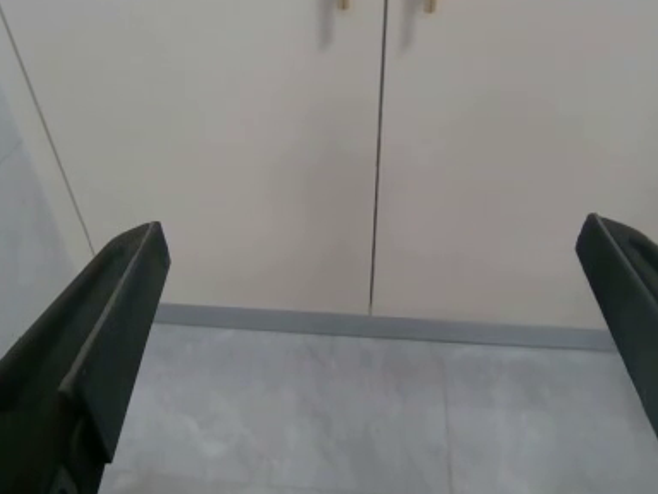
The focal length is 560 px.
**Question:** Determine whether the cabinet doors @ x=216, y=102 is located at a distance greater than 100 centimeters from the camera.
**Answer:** no

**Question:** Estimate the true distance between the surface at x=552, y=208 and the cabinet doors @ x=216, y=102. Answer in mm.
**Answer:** approximately 441 millimeters

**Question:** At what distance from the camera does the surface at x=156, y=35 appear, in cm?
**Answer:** approximately 59.9 centimeters

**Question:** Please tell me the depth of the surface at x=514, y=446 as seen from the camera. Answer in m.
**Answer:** approximately 0.817 meters

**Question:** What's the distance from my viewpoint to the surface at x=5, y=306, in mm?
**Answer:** approximately 674 millimeters

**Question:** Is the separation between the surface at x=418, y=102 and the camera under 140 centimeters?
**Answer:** yes

